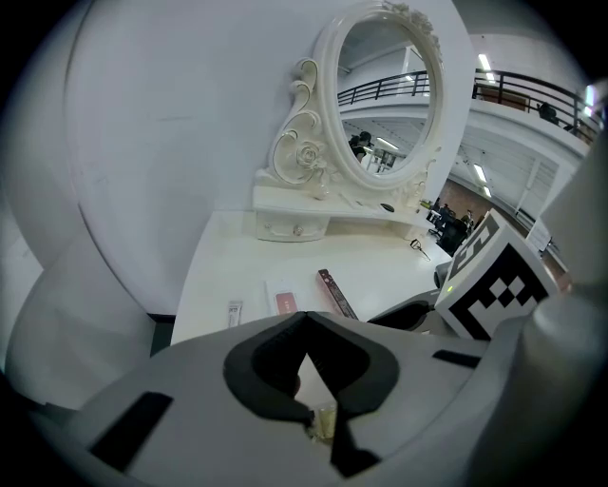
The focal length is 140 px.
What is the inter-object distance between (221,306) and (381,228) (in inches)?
23.39

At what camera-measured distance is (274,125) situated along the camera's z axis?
29.9 cm

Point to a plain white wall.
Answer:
(181, 125)

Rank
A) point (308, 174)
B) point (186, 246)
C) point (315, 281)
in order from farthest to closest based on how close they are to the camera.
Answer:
point (186, 246)
point (308, 174)
point (315, 281)

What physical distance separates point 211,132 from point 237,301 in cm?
38.4

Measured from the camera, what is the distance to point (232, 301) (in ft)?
0.631

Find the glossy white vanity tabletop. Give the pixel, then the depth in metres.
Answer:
(380, 260), 0.366 metres

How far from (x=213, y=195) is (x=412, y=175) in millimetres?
704

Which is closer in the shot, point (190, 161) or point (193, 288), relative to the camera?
point (193, 288)

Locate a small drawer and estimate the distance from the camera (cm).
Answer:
(295, 218), 30.0 cm

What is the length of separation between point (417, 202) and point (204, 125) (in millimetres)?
848

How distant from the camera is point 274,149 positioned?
303mm

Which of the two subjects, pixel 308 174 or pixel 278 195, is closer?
pixel 278 195

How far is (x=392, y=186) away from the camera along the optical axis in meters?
0.464

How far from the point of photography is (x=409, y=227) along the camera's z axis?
496mm

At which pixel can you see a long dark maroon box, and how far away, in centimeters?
(337,292), 22.5 centimeters

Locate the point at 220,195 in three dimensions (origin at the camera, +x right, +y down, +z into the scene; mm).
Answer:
(-237, -134, 362)

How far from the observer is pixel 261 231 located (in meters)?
0.308

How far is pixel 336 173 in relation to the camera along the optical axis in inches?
15.55

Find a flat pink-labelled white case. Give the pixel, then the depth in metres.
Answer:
[286, 303], 0.197 metres

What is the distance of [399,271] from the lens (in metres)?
0.343

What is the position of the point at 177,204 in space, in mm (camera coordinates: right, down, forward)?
(-367, -111, 326)

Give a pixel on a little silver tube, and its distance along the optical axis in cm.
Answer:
(235, 311), 18.2 cm
